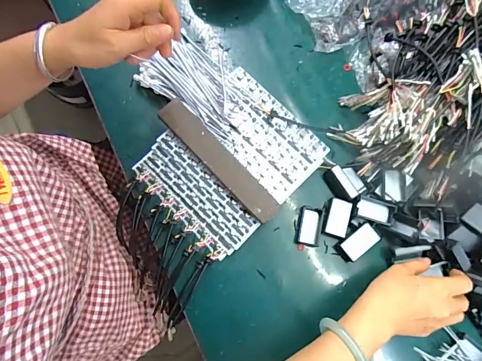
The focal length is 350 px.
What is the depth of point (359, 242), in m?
0.462
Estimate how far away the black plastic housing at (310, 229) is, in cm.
48.7
